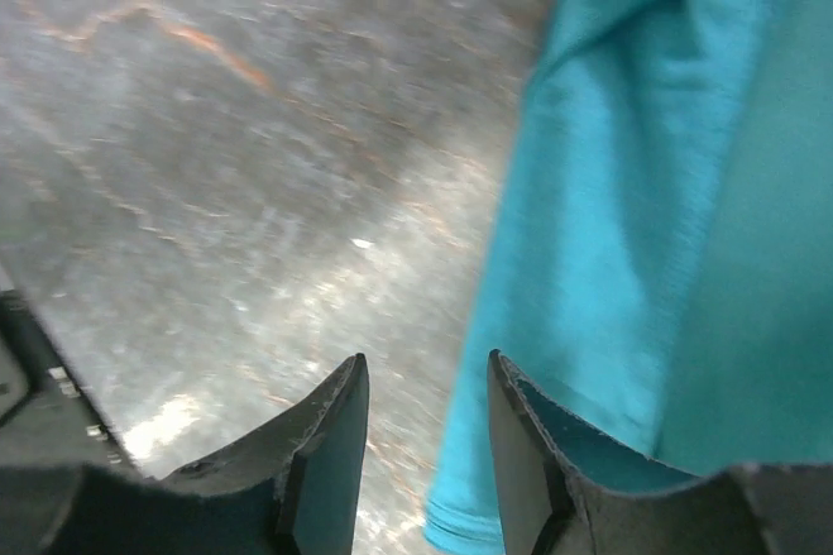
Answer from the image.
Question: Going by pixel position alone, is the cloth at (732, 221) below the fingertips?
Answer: No.

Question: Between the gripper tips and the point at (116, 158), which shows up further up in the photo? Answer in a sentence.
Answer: The point at (116, 158) is further up in the photo.

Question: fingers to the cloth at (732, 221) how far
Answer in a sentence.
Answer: I estimate 13.1 centimeters.

